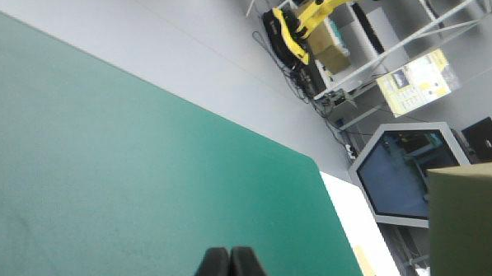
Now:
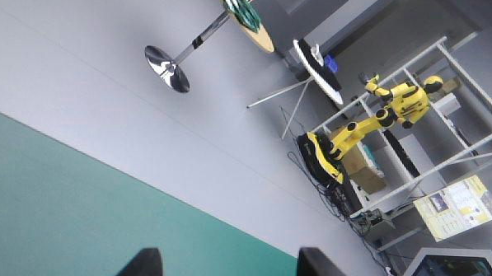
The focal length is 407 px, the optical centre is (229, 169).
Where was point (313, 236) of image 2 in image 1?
[279, 119]
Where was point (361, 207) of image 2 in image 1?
[325, 88]
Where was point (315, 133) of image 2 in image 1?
[281, 9]
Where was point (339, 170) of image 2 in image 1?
[305, 49]
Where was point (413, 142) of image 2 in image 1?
[380, 16]
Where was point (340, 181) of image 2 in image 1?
[306, 62]
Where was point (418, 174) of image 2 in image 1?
[382, 50]
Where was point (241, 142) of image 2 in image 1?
[202, 21]
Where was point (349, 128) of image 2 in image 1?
[317, 2]
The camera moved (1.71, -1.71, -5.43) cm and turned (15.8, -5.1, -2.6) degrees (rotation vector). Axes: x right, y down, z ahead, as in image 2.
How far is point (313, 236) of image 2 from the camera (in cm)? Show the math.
Match in image 1: (279, 119)
Lens distortion: small
Without the rotation = (279, 119) rotated by (-15.8, 5.1, 2.6) degrees = (317, 235)
Parallax in x = 317 − 313 = 4 px, too small to triangulate
Depth by eye ≈ 307.6 cm
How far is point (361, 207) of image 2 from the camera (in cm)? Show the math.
Match in image 1: (325, 88)
Lens distortion: small
Without the rotation = (325, 88) rotated by (-15.8, 5.1, 2.6) degrees = (364, 206)
Parallax in x = 364 − 361 = 3 px, too small to triangulate
Depth by eye ≈ 410.3 cm
